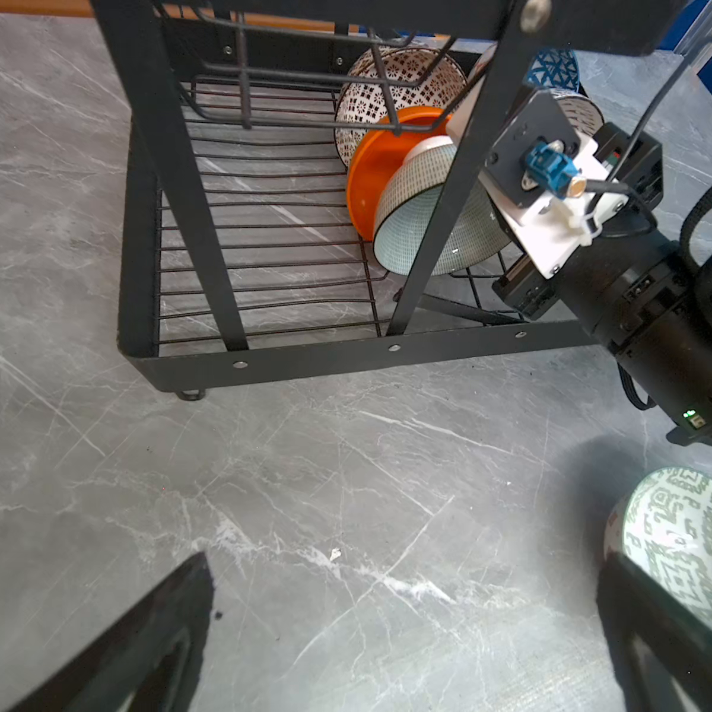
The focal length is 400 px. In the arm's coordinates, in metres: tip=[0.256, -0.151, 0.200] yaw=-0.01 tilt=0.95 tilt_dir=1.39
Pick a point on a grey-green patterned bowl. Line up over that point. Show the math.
Grey-green patterned bowl: at (681, 527)
Where the gripper would land: (334, 567)
Offset right in the image ~ 0.262 m
Offset up in the image ~ 0.023 m
Image right, in the arm's axes = (cos(yaw), sin(yaw)) = (cos(-0.01), sin(-0.01)) = (1.000, -0.010)
Image up, in the arm's axes = (-sin(yaw), cos(yaw)) = (0.010, 1.000)
Move = offset right * image right + offset up * image up = 0.262 * (1.000, -0.010) + 0.023 * (0.010, 1.000) = (0.262, 0.020) m
Goal = tip + move = (0.256, -0.151) + (0.262, 0.020) = (0.518, -0.131) m
Distance to move = sqrt(0.262**2 + 0.020**2) = 0.263 m
Lined up to begin with (within 0.02 m)? 0.263 >= 0.02, so no
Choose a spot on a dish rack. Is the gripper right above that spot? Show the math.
Dish rack: at (258, 295)
Where the gripper would land: (334, 567)
Offset right in the image ~ -0.074 m
Offset up in the image ~ 0.181 m
Image right, in the arm's axes = (cos(yaw), sin(yaw)) = (cos(-0.01), sin(-0.01)) = (1.000, -0.010)
Image up, in the arm's axes = (-sin(yaw), cos(yaw)) = (0.010, 1.000)
Move = offset right * image right + offset up * image up = -0.074 * (1.000, -0.010) + 0.181 * (0.010, 1.000) = (-0.072, 0.182) m
Goal = tip + move = (0.256, -0.151) + (-0.072, 0.182) = (0.184, 0.031) m
Distance to move = sqrt((-0.072)**2 + 0.182**2) = 0.196 m
Lined up (within 0.02 m)? 0.196 >= 0.02, so no
